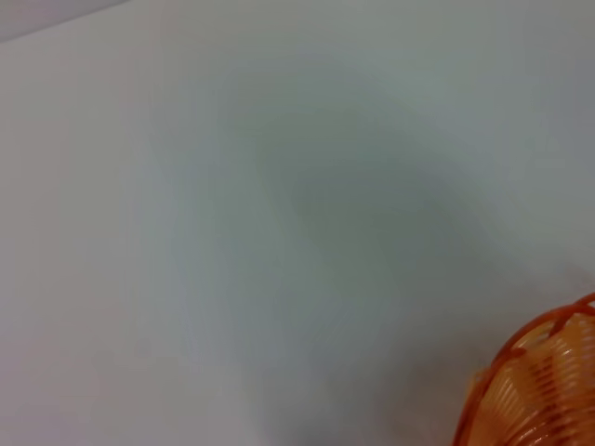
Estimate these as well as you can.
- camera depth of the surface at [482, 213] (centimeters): 26.5
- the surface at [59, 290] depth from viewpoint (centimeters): 21.7
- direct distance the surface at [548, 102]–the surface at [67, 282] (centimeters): 25.6
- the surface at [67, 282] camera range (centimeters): 21.8
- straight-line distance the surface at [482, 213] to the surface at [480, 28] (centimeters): 12.7
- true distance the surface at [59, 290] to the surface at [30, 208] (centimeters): 3.9
